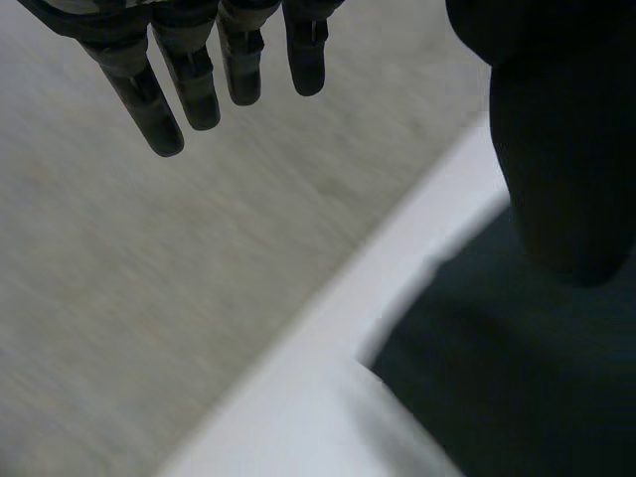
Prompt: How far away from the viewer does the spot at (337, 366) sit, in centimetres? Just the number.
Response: 45.1

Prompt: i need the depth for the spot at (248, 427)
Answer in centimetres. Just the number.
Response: 47.5

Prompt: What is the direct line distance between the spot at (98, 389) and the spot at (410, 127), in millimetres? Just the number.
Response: 612

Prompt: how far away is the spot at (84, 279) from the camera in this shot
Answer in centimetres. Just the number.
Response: 52.3

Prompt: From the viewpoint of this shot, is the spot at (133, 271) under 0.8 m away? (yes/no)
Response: Yes.

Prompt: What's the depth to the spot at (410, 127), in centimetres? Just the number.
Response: 65.0

